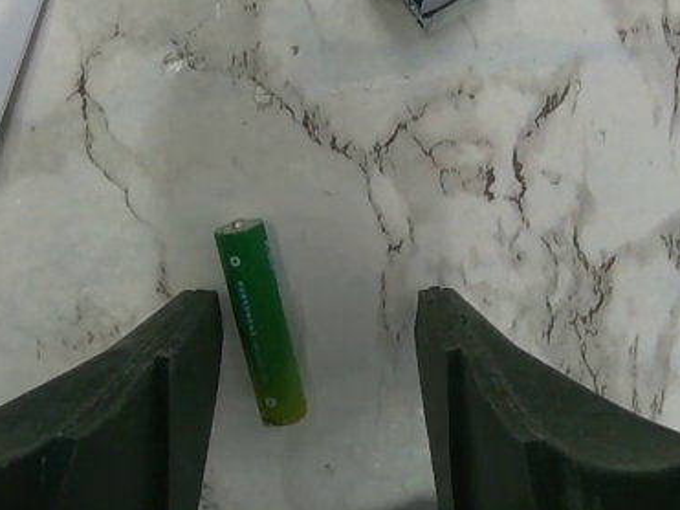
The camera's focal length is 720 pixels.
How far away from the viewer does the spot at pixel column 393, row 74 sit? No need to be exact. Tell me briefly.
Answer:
14 cm or so.
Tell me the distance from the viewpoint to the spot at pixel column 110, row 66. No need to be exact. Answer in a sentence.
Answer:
That's 14 cm.
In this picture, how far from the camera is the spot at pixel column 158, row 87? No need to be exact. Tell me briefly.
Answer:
Estimated at 14 cm.
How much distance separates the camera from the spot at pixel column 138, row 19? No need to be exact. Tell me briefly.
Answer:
Maybe 14 cm.
